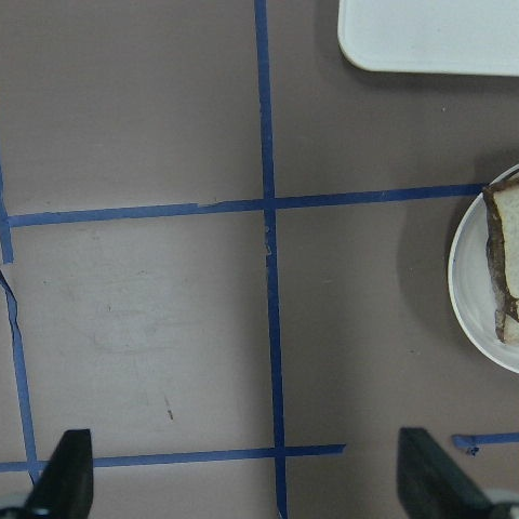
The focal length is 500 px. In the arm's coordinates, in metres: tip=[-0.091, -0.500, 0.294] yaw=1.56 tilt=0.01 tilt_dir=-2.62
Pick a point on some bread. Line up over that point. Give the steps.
Bread: at (515, 200)
Where the gripper would land: (219, 288)
Error right in the image ≈ 0.233 m
Error up in the image ≈ 0.075 m
Image right, in the arm's axes = (cos(yaw), sin(yaw)) = (cos(1.56), sin(1.56)) = (0.011, 1.000)
Image up, in the arm's axes = (-sin(yaw), cos(yaw)) = (-1.000, 0.011)
Move = error right × image right + error up × image up = 0.233 × (0.011, 1.000) + 0.075 × (-1.000, 0.011) = (-0.072, 0.234) m
Target = tip + move = (-0.091, -0.500) + (-0.072, 0.234) = (-0.163, -0.266) m
Distance to move = √((-0.072)² + 0.234²) = 0.245 m
Lined up before moving (within 0.02 m)? 0.245 ≥ 0.02, so no
